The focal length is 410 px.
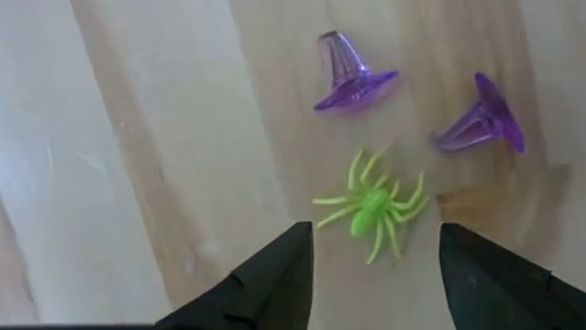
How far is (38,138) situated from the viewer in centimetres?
13.7

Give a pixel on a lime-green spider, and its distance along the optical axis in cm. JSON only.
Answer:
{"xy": [373, 206], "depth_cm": 11.9}

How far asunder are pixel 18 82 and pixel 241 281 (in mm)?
108

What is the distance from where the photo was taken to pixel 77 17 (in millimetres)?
129

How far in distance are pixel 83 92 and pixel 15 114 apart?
0.024 meters

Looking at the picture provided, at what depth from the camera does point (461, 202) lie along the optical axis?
0.378 feet

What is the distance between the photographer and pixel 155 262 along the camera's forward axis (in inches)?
5.34

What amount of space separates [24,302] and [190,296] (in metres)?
0.058

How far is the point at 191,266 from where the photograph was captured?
13.4 centimetres

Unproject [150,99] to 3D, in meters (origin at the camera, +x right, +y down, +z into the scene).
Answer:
(-0.042, -0.020, 0.128)

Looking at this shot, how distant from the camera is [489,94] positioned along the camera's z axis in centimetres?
10.6

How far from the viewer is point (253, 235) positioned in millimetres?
129

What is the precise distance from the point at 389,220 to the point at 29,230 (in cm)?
11.6

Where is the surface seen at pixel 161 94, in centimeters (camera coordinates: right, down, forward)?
(-3.9, -2.1, 12.8)

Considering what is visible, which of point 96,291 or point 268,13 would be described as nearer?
point 268,13

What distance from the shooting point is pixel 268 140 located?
0.123m

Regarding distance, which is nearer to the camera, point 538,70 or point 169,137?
point 538,70
